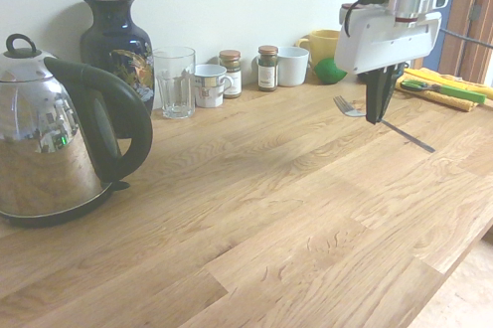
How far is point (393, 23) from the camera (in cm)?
52.6
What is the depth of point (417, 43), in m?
0.59
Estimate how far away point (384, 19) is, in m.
0.51
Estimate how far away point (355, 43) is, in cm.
49.3
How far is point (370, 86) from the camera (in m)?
0.59
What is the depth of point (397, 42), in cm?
54.9
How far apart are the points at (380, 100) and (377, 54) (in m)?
0.09
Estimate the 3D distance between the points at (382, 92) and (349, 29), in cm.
13.5
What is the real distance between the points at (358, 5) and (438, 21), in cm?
17.4
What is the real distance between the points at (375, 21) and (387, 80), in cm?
11.4
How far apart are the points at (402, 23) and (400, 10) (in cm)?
2.4
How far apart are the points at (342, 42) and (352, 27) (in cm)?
2.4
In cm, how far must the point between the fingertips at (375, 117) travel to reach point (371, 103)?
2.9
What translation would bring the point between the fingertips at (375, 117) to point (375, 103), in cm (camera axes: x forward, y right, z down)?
-2.4, -0.5, -2.2
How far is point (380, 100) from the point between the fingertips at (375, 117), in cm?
3.9
